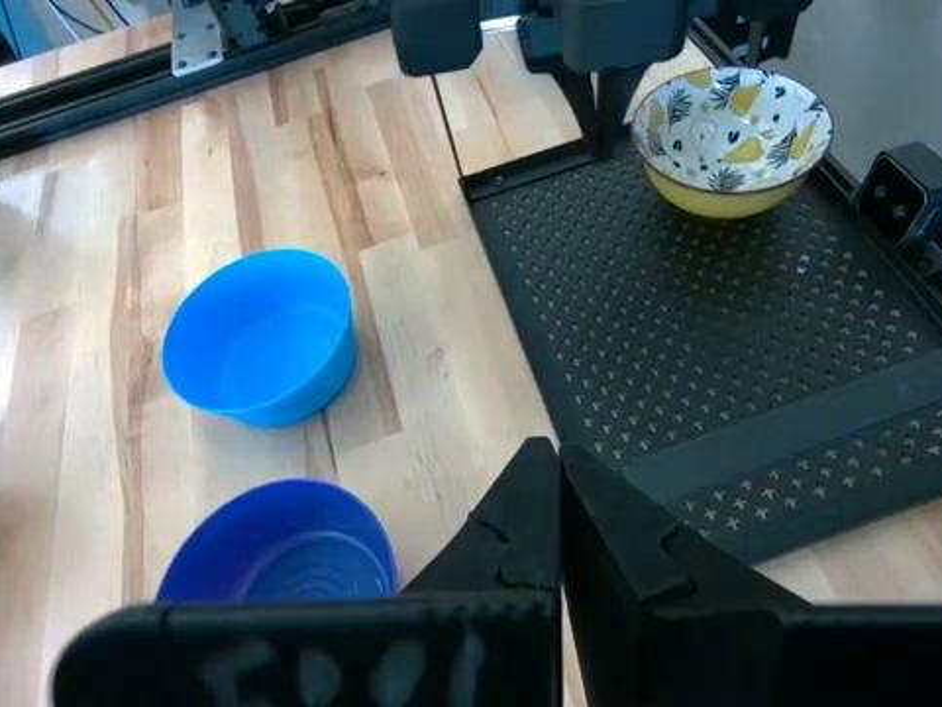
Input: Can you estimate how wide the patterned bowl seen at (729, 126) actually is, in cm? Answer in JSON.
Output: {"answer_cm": 12.1}
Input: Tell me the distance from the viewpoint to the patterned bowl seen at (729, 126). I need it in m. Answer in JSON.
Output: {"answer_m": 0.440}
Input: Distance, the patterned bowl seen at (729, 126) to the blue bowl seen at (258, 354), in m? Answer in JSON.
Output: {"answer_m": 0.358}
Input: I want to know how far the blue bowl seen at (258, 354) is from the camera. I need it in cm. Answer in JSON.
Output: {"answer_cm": 42.3}
